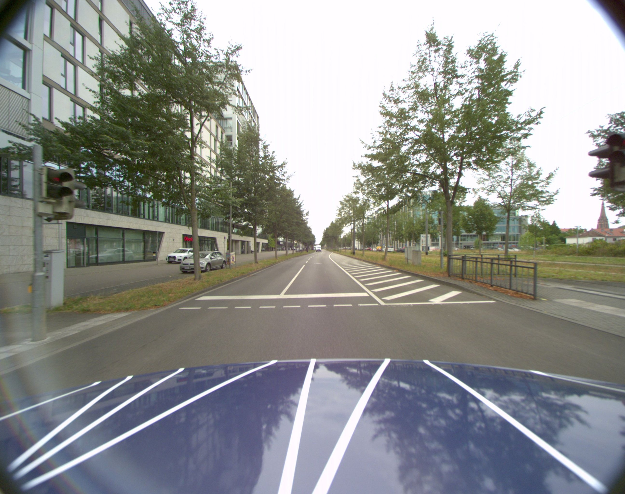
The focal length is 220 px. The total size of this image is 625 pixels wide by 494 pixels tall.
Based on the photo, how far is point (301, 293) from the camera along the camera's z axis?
8.19 meters

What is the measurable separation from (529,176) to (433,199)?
579 inches

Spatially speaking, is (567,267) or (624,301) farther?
(567,267)

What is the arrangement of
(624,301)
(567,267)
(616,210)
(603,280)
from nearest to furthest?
1. (624,301)
2. (603,280)
3. (567,267)
4. (616,210)

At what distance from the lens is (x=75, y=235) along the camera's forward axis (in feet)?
56.2

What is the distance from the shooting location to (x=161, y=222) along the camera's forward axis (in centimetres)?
2633

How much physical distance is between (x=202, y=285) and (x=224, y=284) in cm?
105

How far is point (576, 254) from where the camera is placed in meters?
32.8

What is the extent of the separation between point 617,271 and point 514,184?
38.4 ft

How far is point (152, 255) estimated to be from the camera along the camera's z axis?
83.8 ft

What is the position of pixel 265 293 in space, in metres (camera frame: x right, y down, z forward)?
(-1.82, 1.68, 8.30)

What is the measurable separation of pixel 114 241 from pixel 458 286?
1083 inches

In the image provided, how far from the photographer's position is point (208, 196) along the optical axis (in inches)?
511

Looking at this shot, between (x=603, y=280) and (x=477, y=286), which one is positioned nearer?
(x=477, y=286)

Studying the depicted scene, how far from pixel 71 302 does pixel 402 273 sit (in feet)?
45.5

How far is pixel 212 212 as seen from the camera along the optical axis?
13.3 metres

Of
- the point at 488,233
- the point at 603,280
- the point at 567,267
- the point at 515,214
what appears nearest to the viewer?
the point at 603,280

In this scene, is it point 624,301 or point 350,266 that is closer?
point 624,301

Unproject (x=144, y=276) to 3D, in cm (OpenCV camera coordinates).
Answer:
(-1076, 171, 1394)

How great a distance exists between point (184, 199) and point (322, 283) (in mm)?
7375

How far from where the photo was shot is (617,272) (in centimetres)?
1135

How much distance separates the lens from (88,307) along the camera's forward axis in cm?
630

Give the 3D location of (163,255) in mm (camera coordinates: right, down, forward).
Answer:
(-18194, 773, 26498)
